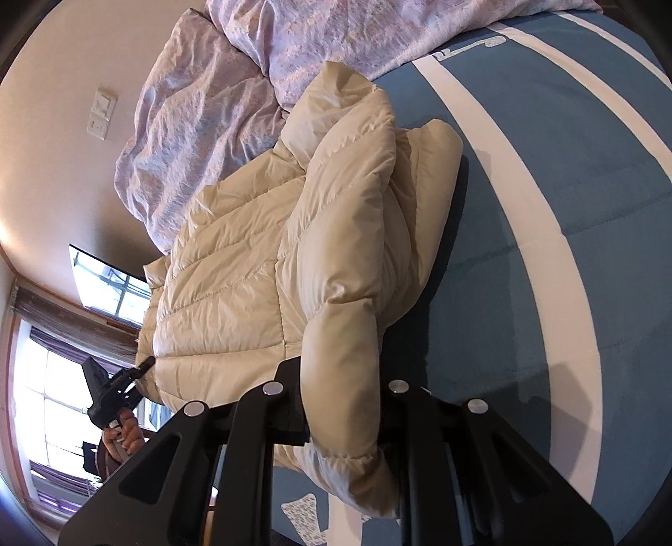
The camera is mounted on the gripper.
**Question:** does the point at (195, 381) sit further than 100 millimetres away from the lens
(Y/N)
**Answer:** Y

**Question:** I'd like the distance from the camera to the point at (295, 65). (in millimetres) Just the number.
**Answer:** 300

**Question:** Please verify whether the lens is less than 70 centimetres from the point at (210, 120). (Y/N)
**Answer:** Y

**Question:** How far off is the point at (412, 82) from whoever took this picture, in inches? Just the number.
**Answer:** 8.9

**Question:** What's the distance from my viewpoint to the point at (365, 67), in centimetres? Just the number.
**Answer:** 27.7

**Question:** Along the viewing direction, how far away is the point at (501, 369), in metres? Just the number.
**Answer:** 0.095

